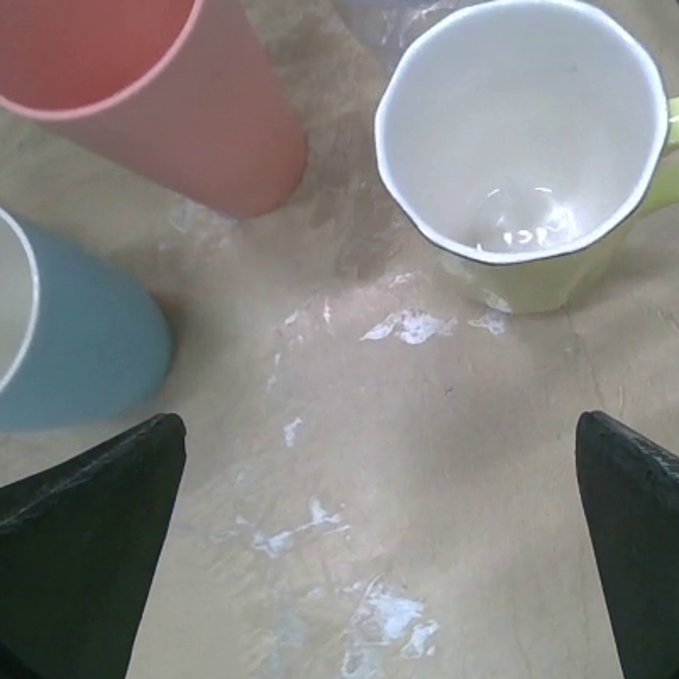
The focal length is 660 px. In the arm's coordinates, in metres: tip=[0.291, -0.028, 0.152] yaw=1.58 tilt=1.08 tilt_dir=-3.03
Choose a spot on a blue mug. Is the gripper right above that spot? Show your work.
Blue mug: pixel (2, 329)
Going straight down, the gripper lands at: (455, 452)
Offset right in the image: about -0.184 m
Offset up in the image: about 0.050 m
Image right, in the arm's axes = (cos(yaw), sin(yaw)) = (cos(1.58), sin(1.58)) = (-0.009, 1.000)
Image up, in the arm's axes = (-sin(yaw), cos(yaw)) = (-1.000, -0.009)
Move = offset right * image right + offset up * image up = -0.184 * (-0.009, 1.000) + 0.050 * (-1.000, -0.009) = (-0.048, -0.184) m
Target = tip + move = (0.291, -0.028) + (-0.048, -0.184) = (0.243, -0.212) m
Length of the move = sqrt((-0.048)^2 + (-0.184)^2) = 0.190 m
Lined up (within 0.02 m)? 0.190 >= 0.02, so no
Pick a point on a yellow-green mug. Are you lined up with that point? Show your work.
Yellow-green mug: pixel (529, 124)
Going straight down, the gripper lands at: (455, 452)
Offset right in the image: about 0.037 m
Offset up in the image: about 0.120 m
Image right, in the arm's axes = (cos(yaw), sin(yaw)) = (cos(1.58), sin(1.58)) = (-0.009, 1.000)
Image up, in the arm's axes = (-sin(yaw), cos(yaw)) = (-1.000, -0.009)
Move = offset right * image right + offset up * image up = 0.037 * (-0.009, 1.000) + 0.120 * (-1.000, -0.009) = (-0.120, 0.036) m
Target = tip + move = (0.291, -0.028) + (-0.120, 0.036) = (0.171, 0.008) m
Length of the move = sqrt((-0.120)^2 + 0.036^2) = 0.125 m
Lined up (within 0.02 m)? 0.125 >= 0.02, so no
